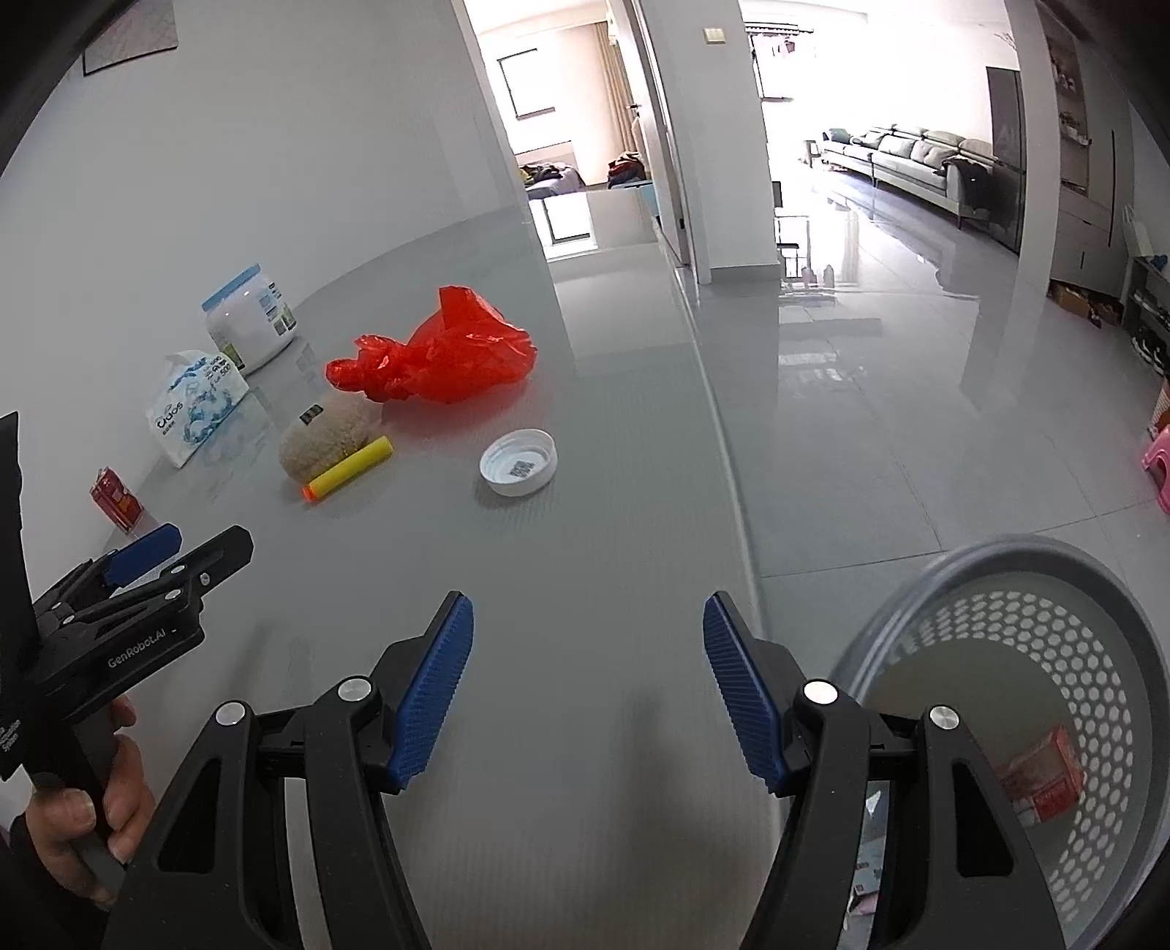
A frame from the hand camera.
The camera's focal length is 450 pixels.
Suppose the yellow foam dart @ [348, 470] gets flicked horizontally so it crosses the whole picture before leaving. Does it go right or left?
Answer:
right
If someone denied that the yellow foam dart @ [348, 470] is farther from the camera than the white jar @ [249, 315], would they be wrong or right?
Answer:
right
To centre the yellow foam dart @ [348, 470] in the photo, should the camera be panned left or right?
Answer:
left
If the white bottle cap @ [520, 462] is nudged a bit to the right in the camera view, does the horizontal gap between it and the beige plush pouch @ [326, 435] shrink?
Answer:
no
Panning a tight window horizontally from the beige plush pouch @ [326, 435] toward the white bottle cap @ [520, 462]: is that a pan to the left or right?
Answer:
right
